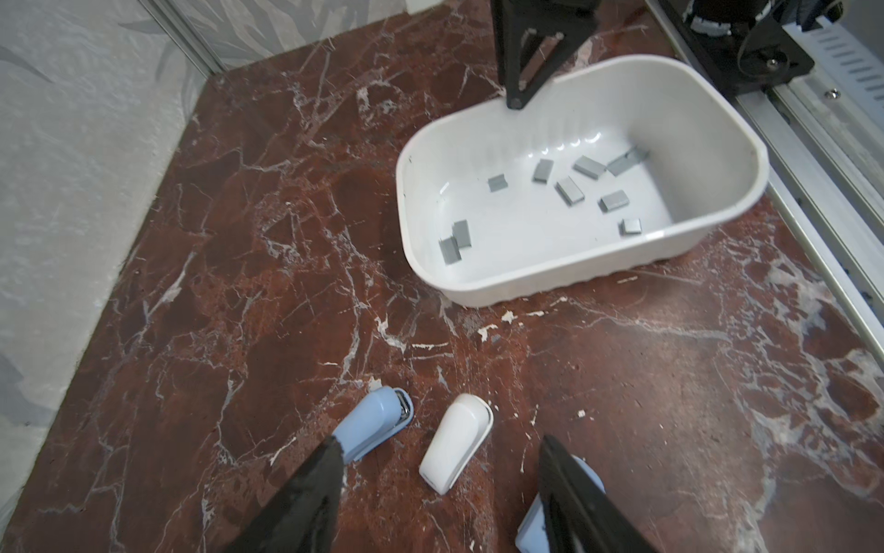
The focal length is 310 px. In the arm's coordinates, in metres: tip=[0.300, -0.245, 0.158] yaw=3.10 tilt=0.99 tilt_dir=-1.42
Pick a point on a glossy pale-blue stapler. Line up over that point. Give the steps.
Glossy pale-blue stapler: pixel (382, 413)
Where the gripper would land: (496, 454)
Offset right in the image ~ -0.071 m
Offset up in the image ~ 0.023 m
Image right, in the arm's axes = (cos(yaw), sin(yaw)) = (cos(3.10), sin(3.10)) = (-0.999, 0.042)
Image up, in the arm's axes = (-sin(yaw), cos(yaw)) = (-0.042, -0.999)
Move = offset right * image right + offset up * image up = -0.071 * (-0.999, 0.042) + 0.023 * (-0.042, -0.999) = (0.070, -0.026) m
Goal = tip + move = (0.300, -0.245) + (0.070, -0.026) = (0.370, -0.271) m
Distance to move = sqrt(0.070**2 + (-0.026)**2) = 0.075 m
Lined up already (within 0.02 m)? 0.075 >= 0.02, so no
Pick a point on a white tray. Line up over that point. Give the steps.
White tray: pixel (636, 100)
Where the gripper would land: (496, 454)
Offset right in the image ~ 0.153 m
Offset up in the image ~ 0.257 m
Image right, in the arm's axes = (cos(yaw), sin(yaw)) = (cos(3.10), sin(3.10)) = (-0.999, 0.042)
Image up, in the arm's axes = (-sin(yaw), cos(yaw)) = (-0.042, -0.999)
Move = offset right * image right + offset up * image up = 0.153 * (-0.999, 0.042) + 0.257 * (-0.042, -0.999) = (-0.164, -0.250) m
Goal = tip + move = (0.300, -0.245) + (-0.164, -0.250) = (0.136, -0.495) m
Distance to move = sqrt((-0.164)**2 + (-0.250)**2) = 0.299 m
Lined up already (within 0.02 m)? 0.299 >= 0.02, so no
